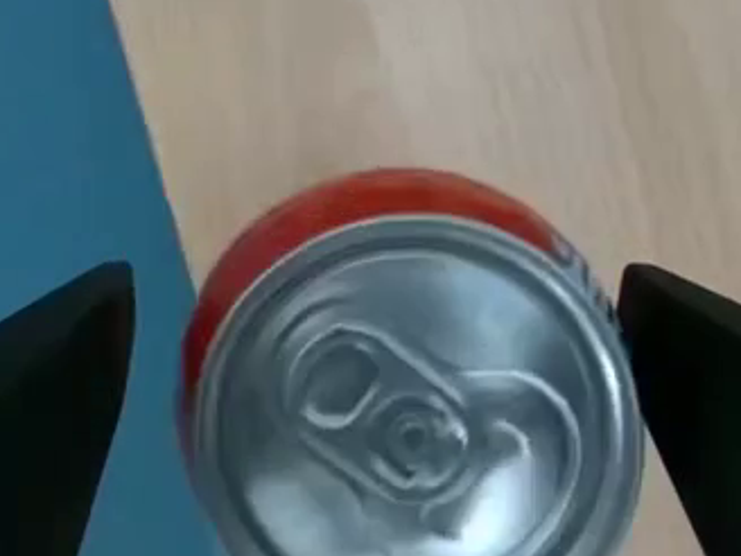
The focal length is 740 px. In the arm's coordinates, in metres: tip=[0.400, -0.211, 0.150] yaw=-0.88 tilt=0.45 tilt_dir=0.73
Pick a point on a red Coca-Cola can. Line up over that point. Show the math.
Red Coca-Cola can: at (410, 426)
Going straight down, the gripper lands at: (387, 298)
Gap right in the picture ≈ 0.002 m
Gap up in the picture ≈ -0.015 m
Picture right, in the arm's axes = (cos(yaw), sin(yaw)) = (cos(-0.88), sin(-0.88)) = (0.637, -0.771)
Picture up, in the arm's axes = (-sin(yaw), cos(yaw)) = (0.771, 0.637)
Move = gap right × picture right + gap up × picture up = 0.002 × (0.637, -0.771) + (-0.015) × (0.771, 0.637) = (-0.010, -0.011) m
New position = tip + move = (0.400, -0.211) + (-0.010, -0.011) = (0.390, -0.222) m
Length of the move = √((-0.010)² + (-0.011)²) = 0.015 m
Lined up before the move (within 0.02 m)? 0.015 < 0.02, so yes
